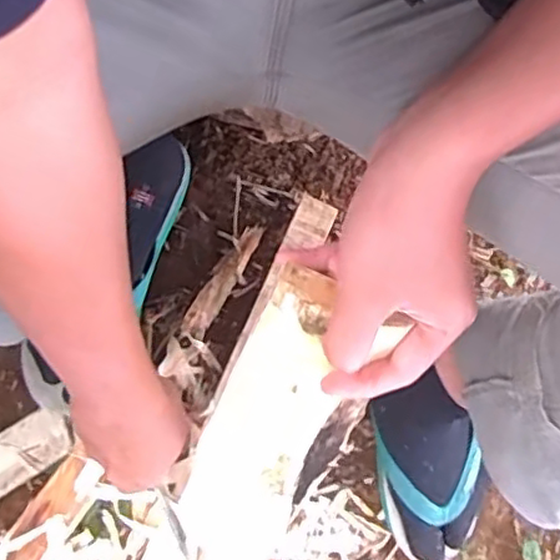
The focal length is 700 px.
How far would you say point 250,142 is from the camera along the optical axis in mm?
650

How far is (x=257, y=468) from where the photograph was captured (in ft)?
1.61

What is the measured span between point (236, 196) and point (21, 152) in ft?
1.22

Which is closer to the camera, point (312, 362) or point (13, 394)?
point (312, 362)

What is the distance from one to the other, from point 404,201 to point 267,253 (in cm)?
33.4

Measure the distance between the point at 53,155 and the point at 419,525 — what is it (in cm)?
48.7

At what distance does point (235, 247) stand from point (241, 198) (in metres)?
0.05

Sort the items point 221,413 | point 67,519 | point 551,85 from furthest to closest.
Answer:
point 67,519 → point 221,413 → point 551,85

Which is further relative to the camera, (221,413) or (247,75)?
(221,413)

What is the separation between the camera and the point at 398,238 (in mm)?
317

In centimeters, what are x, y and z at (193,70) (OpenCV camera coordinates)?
(-4.7, -11.4, 37.9)

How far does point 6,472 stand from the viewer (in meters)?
0.62

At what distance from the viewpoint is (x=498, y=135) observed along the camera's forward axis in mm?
304

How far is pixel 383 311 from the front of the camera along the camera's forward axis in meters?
0.33

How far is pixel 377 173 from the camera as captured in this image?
32.3cm

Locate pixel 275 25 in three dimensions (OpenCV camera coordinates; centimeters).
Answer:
(-0.3, -13.2, 36.0)

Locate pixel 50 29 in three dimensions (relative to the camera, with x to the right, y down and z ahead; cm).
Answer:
(-8.6, -9.4, 25.8)

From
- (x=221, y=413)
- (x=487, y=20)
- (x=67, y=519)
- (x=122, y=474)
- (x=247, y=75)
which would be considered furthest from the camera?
(x=67, y=519)

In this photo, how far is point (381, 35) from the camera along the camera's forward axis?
0.36 metres

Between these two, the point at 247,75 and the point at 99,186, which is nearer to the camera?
the point at 99,186

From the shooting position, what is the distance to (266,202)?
0.65 metres

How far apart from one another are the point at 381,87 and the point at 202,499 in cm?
34.9

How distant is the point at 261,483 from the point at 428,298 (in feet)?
0.75
